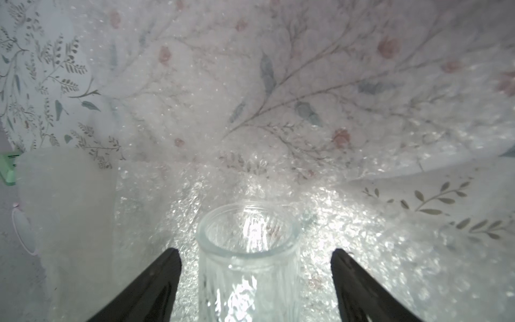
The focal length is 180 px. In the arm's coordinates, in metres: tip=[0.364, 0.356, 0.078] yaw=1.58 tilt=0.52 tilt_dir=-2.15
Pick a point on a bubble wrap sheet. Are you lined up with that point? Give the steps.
Bubble wrap sheet: at (451, 277)
Going straight down, the gripper lands at: (287, 212)
Offset right in the image ≈ 0.104 m
Offset up in the image ≈ -0.021 m
Image right, in the arm's axes = (cos(yaw), sin(yaw)) = (cos(1.58), sin(1.58)) = (-0.009, 1.000)
Image up, in the arm's axes = (-sin(yaw), cos(yaw)) = (-1.000, -0.009)
Move = offset right × image right + offset up × image up = 0.104 × (-0.009, 1.000) + (-0.021) × (-1.000, -0.009) = (0.020, 0.104) m
Target = tip + move = (0.364, 0.356) + (0.020, 0.104) = (0.384, 0.460) m
Distance to move = √(0.020² + 0.104²) = 0.106 m
Lined up (within 0.02 m)? 0.106 ≥ 0.02, so no
